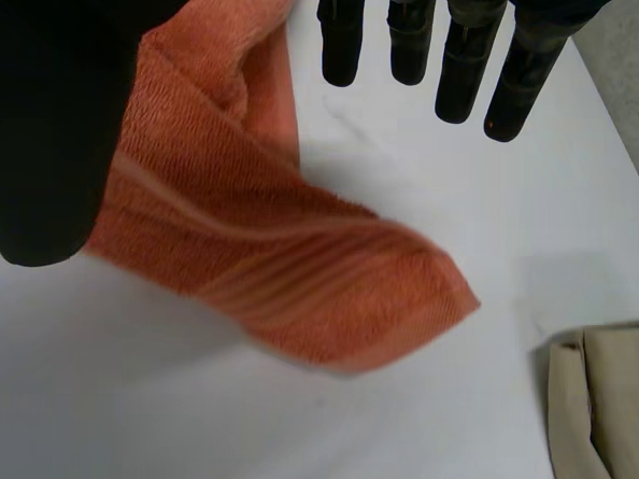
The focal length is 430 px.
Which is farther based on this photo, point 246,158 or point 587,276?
point 587,276

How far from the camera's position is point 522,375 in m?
0.299

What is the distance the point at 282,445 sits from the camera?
0.198m

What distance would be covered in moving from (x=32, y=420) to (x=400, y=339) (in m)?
0.154

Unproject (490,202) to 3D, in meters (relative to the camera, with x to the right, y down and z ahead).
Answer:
(0.141, -0.030, 0.348)

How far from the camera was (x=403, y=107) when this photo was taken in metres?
0.327

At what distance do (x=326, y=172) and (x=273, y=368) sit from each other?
122mm

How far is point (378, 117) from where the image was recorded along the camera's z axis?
0.307 meters

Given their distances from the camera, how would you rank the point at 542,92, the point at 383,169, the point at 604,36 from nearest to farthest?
1. the point at 383,169
2. the point at 542,92
3. the point at 604,36

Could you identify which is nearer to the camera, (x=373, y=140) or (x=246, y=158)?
(x=246, y=158)

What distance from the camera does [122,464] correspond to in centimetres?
16.4

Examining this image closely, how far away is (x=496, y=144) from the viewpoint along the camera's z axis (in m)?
0.383

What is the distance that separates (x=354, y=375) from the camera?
22.8 cm

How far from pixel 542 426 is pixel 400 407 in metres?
0.128

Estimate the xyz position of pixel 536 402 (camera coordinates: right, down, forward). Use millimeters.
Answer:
(154, 115, 298)

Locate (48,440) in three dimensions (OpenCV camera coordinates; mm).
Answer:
(-99, 74, 156)

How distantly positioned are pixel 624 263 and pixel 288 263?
433mm

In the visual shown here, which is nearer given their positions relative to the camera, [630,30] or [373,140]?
[373,140]

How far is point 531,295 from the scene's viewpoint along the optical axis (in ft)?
1.107

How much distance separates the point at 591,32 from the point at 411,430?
2.098 ft

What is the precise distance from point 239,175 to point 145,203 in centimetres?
4.2

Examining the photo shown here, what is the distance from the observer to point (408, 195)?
297 millimetres

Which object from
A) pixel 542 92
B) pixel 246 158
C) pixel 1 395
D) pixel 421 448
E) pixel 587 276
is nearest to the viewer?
pixel 1 395
